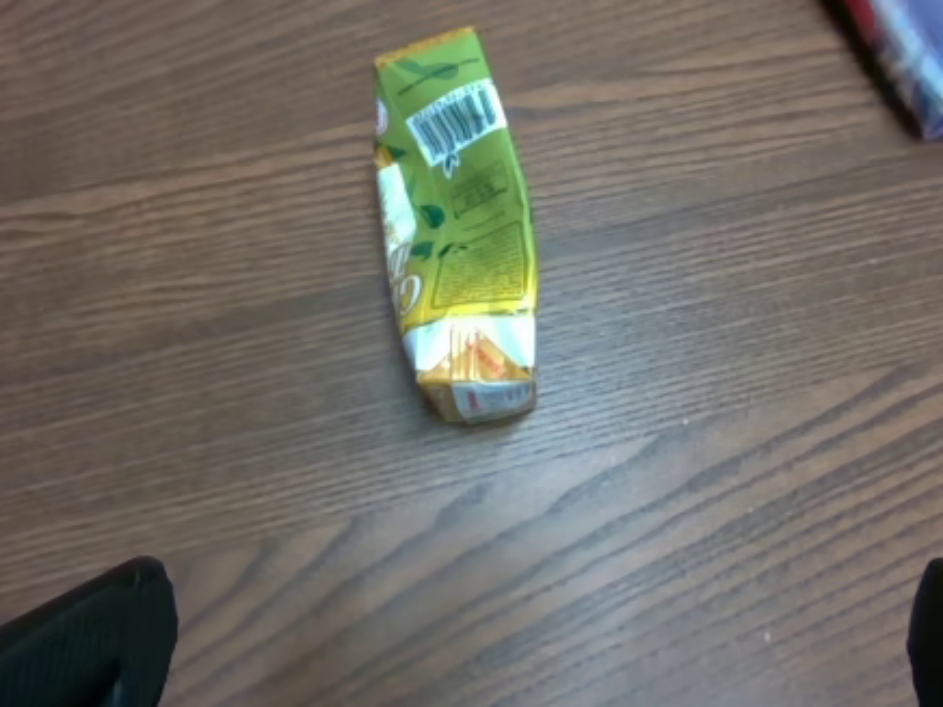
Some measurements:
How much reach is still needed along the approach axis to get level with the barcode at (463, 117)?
approximately 0.179 m
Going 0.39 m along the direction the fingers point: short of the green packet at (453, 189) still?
no
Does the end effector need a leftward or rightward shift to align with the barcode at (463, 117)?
left
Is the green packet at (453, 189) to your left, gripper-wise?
yes
